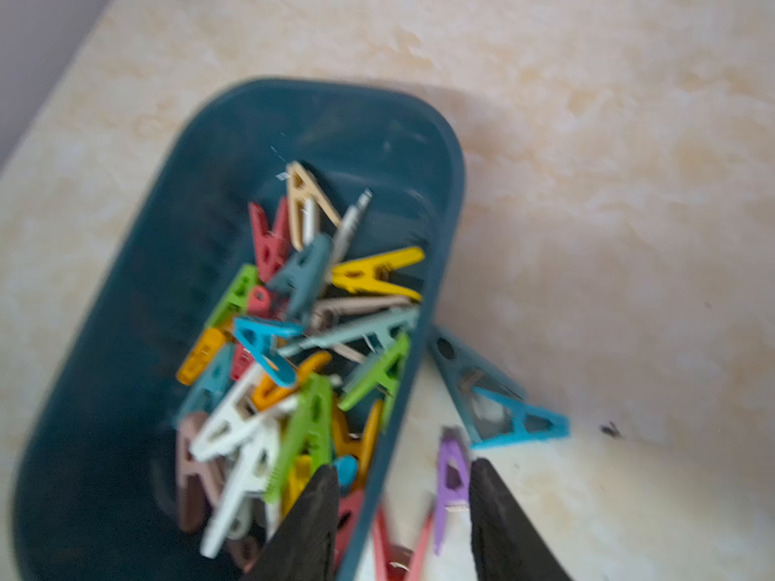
Which of the red clothespin located at (x=397, y=567) or the teal clothespin located at (x=468, y=372) survives longer if the picture is cropped upward from its bottom?
=> the teal clothespin
If a loop walks image rows from top to bottom, which of the purple clothespin located at (x=451, y=472) or the teal clothespin located at (x=468, y=372) does it hit last?
=> the purple clothespin
In a top-to-bottom list of what's in the photo, would the red clothespin located at (x=397, y=567) be placed ahead of the purple clothespin located at (x=451, y=472)?
=> no
